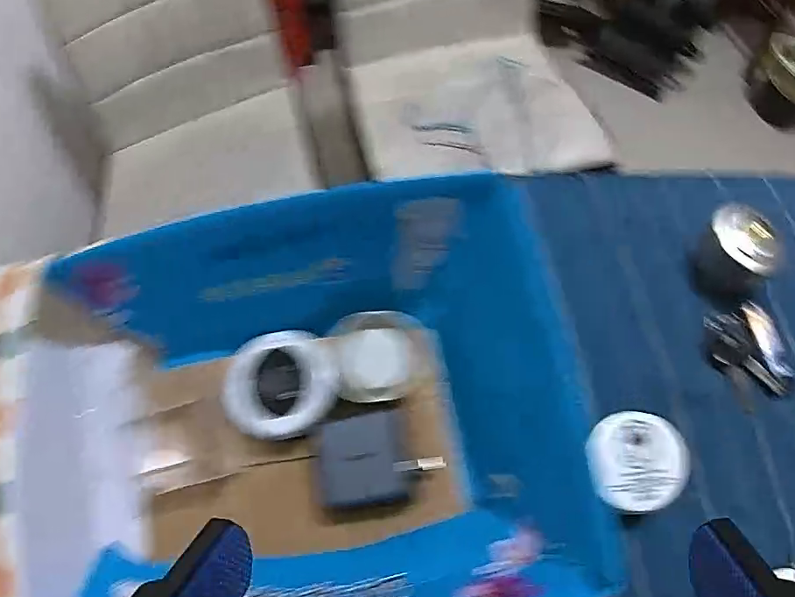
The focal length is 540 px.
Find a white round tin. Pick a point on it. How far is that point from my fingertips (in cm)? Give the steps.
Where the fingertips would meet: at (466, 504), depth ≈ 13.1 cm
White round tin: at (636, 464), depth ≈ 33.8 cm
Forward = object depth - fingertip depth = 33.8 - 13.1 = 20.7 cm
Right of the fingertips ≈ 11.2 cm
Down from the fingertips ≈ 3.1 cm
Straight-line distance = √(forward² + right² + down²) = √(20.7² + 11.2² + 3.1²) = 23.7 cm
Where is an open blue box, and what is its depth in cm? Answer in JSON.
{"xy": [552, 383], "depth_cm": 26.6}
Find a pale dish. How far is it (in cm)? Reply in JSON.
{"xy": [378, 357], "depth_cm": 35.5}
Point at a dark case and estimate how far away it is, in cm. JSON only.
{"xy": [363, 466], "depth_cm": 32.5}
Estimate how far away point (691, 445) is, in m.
0.377
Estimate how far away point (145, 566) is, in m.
0.317
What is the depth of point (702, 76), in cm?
155.4
